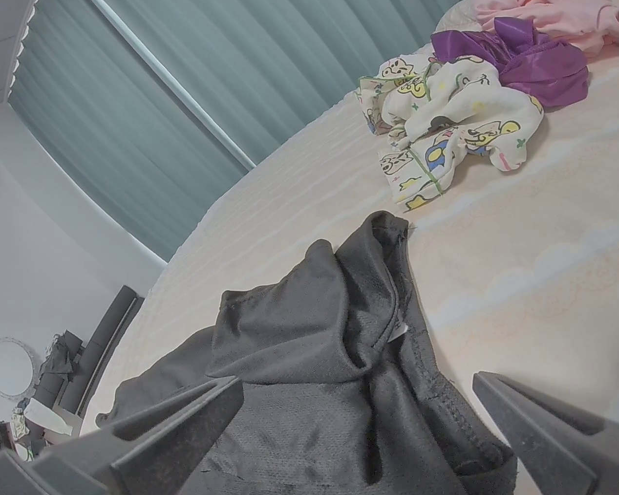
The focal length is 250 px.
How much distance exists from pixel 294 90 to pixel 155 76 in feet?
3.113

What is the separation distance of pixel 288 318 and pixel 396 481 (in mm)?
137

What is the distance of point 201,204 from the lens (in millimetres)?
1990

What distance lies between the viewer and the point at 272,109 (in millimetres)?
1452

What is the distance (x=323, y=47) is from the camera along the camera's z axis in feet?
3.861

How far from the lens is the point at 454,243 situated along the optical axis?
14.6 centimetres

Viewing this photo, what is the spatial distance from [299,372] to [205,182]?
1.961 meters

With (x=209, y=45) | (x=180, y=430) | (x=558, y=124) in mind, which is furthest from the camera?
(x=209, y=45)

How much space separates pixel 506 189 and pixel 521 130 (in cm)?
4.5

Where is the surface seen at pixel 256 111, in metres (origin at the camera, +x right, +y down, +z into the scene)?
(-0.349, -0.837, 1.474)

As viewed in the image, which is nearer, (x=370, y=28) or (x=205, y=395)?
(x=205, y=395)

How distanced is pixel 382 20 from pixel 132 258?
2.728 metres

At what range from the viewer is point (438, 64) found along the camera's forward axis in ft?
0.767

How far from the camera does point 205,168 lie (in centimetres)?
177.4

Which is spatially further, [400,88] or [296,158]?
[296,158]

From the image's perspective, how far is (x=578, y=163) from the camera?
0.104 meters

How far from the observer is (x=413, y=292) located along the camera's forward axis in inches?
5.71

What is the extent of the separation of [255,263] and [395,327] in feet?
0.869

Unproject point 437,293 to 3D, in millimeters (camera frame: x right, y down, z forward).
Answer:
(74, 27, 134)

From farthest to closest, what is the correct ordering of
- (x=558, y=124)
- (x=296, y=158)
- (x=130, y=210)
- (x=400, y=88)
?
1. (x=130, y=210)
2. (x=296, y=158)
3. (x=400, y=88)
4. (x=558, y=124)

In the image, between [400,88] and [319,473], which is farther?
[400,88]

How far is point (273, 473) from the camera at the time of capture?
0.111 metres

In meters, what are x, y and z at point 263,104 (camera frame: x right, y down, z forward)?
(-0.303, -0.865, 1.440)
